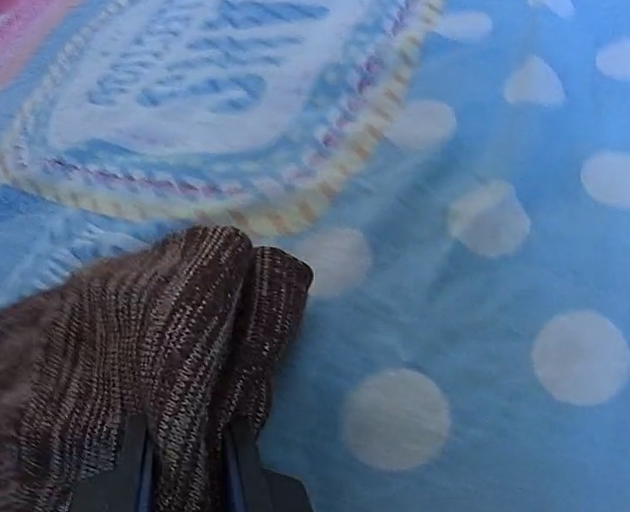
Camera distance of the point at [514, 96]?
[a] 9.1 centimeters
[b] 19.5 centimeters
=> b
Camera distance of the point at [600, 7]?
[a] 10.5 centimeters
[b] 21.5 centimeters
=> b
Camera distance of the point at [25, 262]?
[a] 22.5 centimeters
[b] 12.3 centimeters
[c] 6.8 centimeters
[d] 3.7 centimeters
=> a
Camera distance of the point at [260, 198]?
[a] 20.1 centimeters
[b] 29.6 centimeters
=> a
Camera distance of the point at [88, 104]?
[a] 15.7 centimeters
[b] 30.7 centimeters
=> b
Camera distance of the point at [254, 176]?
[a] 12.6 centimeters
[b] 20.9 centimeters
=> b
